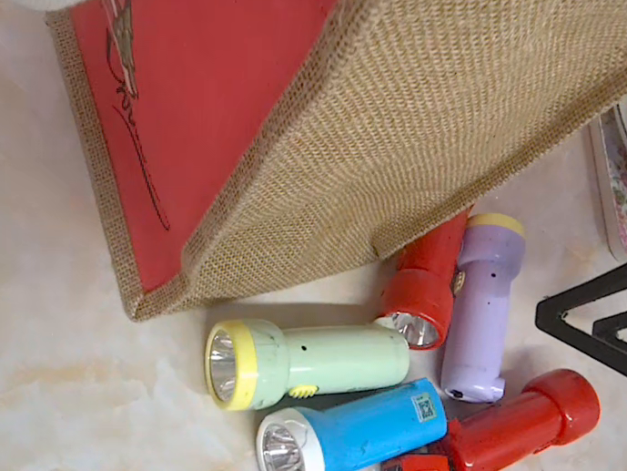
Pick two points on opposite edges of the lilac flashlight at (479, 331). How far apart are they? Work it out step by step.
True size: about 12.5 cm
Opposite edges: (468, 401), (498, 214)
Size in the image = sqrt((498 - 468)^2 + (401 - 214)^2) = 189 px
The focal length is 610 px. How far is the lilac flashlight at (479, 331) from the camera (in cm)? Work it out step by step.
Depth = focal length * true size / size in the image = 610 * 12.5 / 189 = 40.3 cm
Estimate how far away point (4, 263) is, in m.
0.309
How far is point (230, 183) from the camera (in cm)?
21.3
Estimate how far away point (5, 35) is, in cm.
34.0
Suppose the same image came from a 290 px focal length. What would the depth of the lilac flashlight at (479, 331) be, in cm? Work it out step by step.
Depth = focal length * true size / size in the image = 290 * 12.5 / 189 = 19.2 cm
